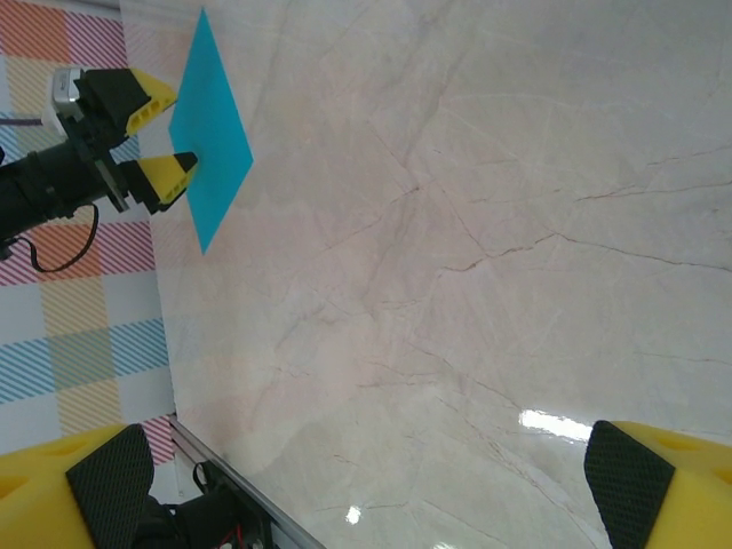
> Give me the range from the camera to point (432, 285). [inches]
Roughly 9.7 in.
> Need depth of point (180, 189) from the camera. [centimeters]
Roughly 49.0 cm.
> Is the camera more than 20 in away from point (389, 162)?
No.
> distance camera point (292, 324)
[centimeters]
Roughly 38.3 cm.
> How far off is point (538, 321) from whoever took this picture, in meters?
Roughly 0.197 m.
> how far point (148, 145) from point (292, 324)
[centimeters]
Roughly 47.7 cm.
